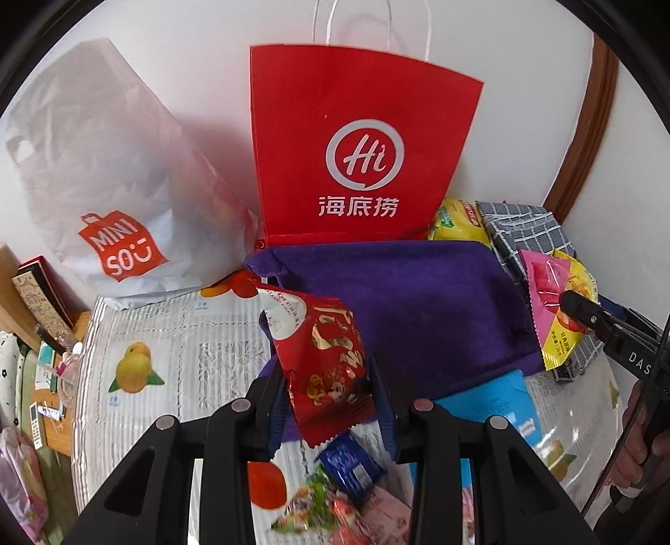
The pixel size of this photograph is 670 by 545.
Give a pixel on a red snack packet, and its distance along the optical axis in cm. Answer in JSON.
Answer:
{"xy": [323, 356], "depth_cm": 9.6}

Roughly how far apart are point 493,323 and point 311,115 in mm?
333

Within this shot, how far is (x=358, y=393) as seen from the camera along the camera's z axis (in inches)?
3.98

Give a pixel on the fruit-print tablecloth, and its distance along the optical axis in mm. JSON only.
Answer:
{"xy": [167, 356], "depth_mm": 245}

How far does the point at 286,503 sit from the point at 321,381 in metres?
0.179

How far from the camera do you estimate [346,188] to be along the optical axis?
0.268 metres

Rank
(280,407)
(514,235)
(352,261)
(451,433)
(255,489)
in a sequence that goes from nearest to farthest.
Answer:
(451,433)
(280,407)
(255,489)
(352,261)
(514,235)

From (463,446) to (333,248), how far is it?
0.282m

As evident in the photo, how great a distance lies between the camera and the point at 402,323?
297 millimetres

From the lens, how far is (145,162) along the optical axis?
0.149 m

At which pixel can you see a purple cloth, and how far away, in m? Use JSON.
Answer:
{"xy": [402, 301], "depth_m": 0.316}

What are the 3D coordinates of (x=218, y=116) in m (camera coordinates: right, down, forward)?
(-0.147, -0.229, 0.256)

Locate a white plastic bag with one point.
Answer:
(104, 188)

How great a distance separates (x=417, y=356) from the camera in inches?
10.65

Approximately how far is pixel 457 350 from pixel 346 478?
0.193 metres

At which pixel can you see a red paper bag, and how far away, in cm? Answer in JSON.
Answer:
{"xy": [356, 146], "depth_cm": 22.9}

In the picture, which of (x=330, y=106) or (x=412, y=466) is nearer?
(x=412, y=466)

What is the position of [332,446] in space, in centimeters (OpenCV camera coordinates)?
(0.2, 13.3, 19.4)

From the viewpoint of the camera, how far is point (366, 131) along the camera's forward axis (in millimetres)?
215

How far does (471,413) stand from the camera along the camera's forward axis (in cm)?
17.8

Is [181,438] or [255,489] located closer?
[181,438]

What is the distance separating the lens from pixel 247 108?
0.259 metres
